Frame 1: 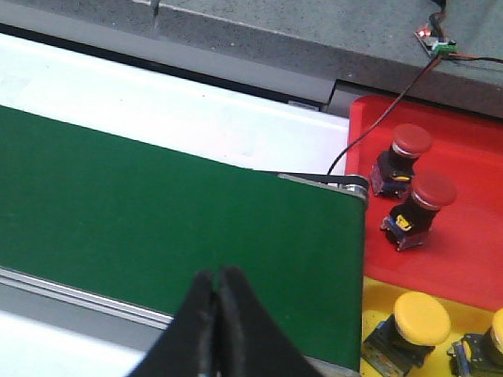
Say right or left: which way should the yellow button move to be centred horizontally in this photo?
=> left
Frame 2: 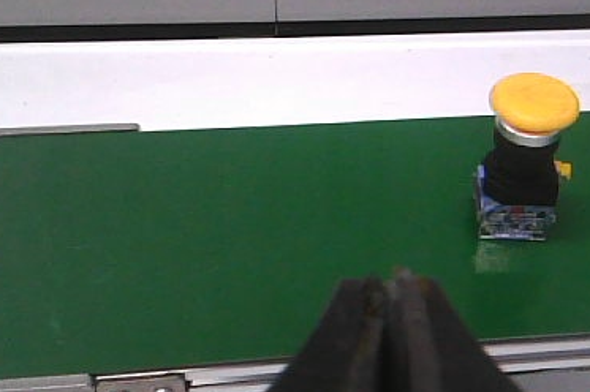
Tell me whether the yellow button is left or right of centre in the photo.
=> right
